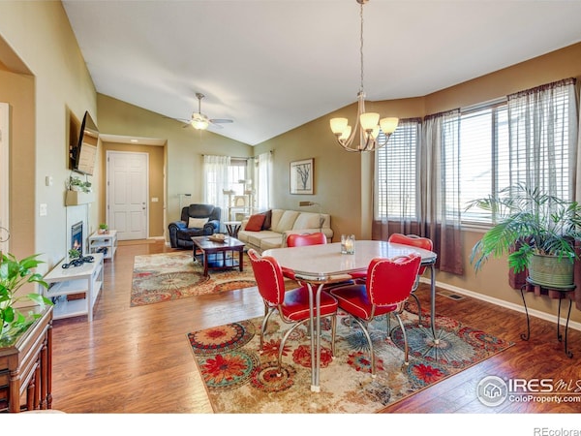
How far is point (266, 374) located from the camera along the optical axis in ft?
6.55

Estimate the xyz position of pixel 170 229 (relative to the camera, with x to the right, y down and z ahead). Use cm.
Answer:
(-277, 26, 647)

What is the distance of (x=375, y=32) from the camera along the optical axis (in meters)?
2.79

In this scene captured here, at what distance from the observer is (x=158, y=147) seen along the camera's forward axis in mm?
8004

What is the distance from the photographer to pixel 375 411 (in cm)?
167

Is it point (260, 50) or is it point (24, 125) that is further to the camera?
point (260, 50)

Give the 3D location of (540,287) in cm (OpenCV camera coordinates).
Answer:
(217, 60, 249)

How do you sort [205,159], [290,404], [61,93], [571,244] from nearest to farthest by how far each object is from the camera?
1. [290,404]
2. [571,244]
3. [61,93]
4. [205,159]

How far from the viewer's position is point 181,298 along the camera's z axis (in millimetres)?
3429

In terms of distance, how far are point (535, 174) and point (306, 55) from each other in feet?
9.19

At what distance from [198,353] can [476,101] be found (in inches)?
162

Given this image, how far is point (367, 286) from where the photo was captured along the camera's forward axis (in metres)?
1.91

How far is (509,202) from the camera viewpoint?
3.01 metres

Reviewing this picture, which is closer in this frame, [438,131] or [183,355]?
[183,355]

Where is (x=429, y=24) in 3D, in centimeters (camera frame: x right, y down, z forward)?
(126, -176, 259)

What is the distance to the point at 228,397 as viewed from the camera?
176 cm

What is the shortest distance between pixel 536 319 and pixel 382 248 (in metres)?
1.87

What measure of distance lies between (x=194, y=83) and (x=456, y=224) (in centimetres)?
467

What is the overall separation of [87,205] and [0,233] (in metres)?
2.91

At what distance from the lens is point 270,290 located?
1943mm

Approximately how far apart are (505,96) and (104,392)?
4629 mm

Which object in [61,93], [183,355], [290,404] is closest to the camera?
[290,404]

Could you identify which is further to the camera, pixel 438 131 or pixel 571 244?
pixel 438 131
